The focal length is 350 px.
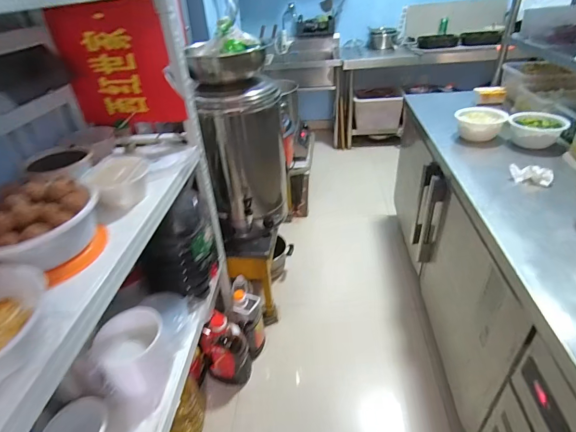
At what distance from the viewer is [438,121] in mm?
1732

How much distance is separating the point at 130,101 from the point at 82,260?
648 mm

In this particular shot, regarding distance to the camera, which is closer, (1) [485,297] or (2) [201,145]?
(1) [485,297]

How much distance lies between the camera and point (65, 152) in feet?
3.17

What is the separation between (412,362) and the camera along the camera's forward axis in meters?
1.56

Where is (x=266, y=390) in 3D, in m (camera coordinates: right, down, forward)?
(-0.112, 0.890, 1.786)

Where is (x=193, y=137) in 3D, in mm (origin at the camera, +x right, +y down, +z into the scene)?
(-317, -260, 1147)

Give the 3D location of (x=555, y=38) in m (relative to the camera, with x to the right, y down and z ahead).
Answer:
(1.165, -0.778, 1.611)

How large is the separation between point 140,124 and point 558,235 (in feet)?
4.29

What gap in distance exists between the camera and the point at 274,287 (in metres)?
2.01

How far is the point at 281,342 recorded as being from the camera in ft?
6.30

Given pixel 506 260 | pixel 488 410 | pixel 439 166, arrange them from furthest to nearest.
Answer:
pixel 439 166, pixel 488 410, pixel 506 260

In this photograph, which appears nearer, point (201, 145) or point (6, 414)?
point (6, 414)

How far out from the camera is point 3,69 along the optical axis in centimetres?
79.2

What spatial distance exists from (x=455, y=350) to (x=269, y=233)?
2.851 feet

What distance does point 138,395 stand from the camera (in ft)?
2.91

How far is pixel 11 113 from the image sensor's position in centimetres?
84.5

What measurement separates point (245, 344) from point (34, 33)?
1.30m

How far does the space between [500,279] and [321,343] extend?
121.1 cm

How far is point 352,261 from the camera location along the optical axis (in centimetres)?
232.9

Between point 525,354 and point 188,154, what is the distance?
1.05 m

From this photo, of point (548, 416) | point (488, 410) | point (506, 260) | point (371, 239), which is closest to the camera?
point (548, 416)

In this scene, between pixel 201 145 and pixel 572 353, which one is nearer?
pixel 572 353
